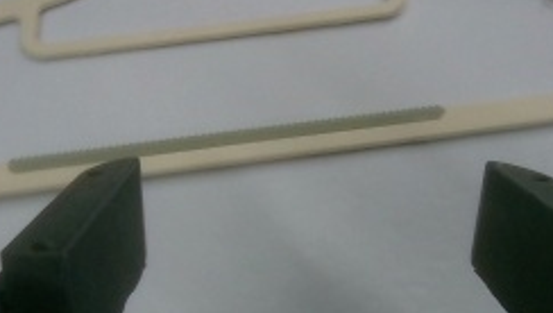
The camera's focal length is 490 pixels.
Question: Compute the depth of point (162, 252) in camera coordinates. A rough figure will do.
Answer: 15 cm.

Question: I need to know if point (452, 164) is closer than 10 cm to the camera. Write 1 for yes and 0 for no.
Answer: 0

Question: What is the distance between the camera and point (356, 105)? A rough figure will do.
Answer: 18 cm.

